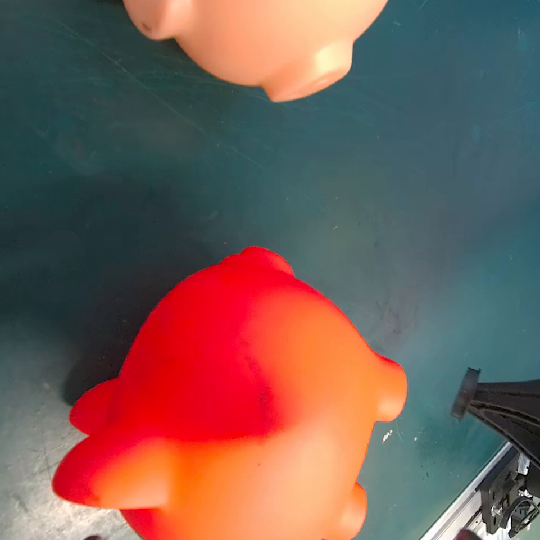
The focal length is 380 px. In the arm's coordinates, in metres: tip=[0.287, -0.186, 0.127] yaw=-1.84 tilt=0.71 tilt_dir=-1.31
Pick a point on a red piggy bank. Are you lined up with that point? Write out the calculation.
Red piggy bank: at (229, 425)
Where the gripper would land if it went straight down: (243, 490)
Error right in the image ≈ -0.003 m
Error up in the image ≈ 0.018 m
Image right, in the arm's axes = (cos(yaw), sin(yaw)) = (cos(-1.84), sin(-1.84)) = (-0.266, -0.964)
Image up, in the arm's axes = (-sin(yaw), cos(yaw)) = (0.964, -0.266)
Move = error right · image right + error up · image up = -0.003 · (-0.266, -0.964) + 0.018 · (0.964, -0.266) = (0.018, -0.002) m
Target = tip + move = (0.287, -0.186) + (0.018, -0.002) = (0.305, -0.188) m
Length of the move = √(0.018² + (-0.002)²) = 0.018 m
Lined up (within 0.02 m)? 0.018 < 0.02, so yes
